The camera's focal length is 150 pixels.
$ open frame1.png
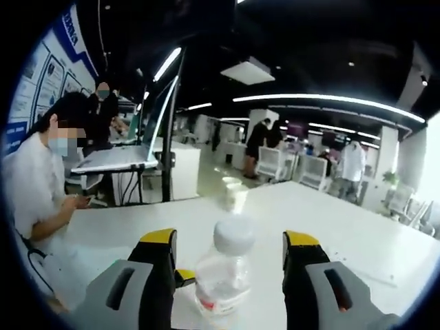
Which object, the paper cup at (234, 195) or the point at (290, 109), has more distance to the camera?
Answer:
the point at (290, 109)
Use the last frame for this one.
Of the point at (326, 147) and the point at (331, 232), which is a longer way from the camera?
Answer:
the point at (326, 147)
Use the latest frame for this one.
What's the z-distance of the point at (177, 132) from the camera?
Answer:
4519 millimetres
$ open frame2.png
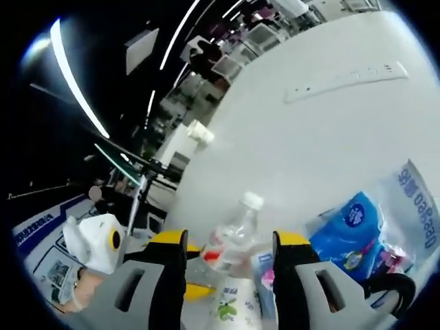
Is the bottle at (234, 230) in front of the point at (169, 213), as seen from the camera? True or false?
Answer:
true
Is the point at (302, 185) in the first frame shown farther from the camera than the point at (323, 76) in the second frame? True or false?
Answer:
true
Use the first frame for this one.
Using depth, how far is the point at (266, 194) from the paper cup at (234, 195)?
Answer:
268 millimetres
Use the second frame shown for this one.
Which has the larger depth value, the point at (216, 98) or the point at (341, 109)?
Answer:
the point at (216, 98)
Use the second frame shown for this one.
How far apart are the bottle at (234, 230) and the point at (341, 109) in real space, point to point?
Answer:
239 millimetres
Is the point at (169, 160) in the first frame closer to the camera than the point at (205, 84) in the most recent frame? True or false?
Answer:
true
